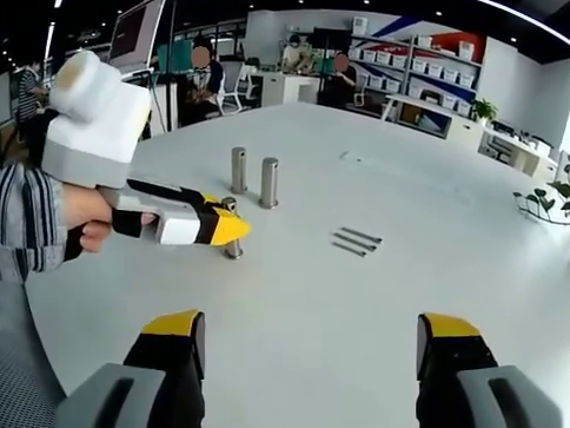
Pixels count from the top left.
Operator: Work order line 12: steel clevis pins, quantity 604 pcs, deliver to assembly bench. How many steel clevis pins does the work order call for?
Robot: The work order calls for 604 pcs.
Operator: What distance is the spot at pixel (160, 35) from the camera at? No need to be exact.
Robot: about 136 cm
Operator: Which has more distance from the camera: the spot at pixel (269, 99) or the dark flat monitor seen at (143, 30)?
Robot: the spot at pixel (269, 99)
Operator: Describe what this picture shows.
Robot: A person in a striped sleeve uses a hand-held gripper at a metal part on a large white table, with other metal pieces nearby and people working in an office behind.
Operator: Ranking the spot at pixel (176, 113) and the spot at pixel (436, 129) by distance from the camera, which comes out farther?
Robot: the spot at pixel (436, 129)
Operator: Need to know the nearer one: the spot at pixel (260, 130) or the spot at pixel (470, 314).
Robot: the spot at pixel (470, 314)
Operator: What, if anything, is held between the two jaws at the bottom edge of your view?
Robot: Nothing, they are open
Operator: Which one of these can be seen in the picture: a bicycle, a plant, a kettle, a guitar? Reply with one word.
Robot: Plant
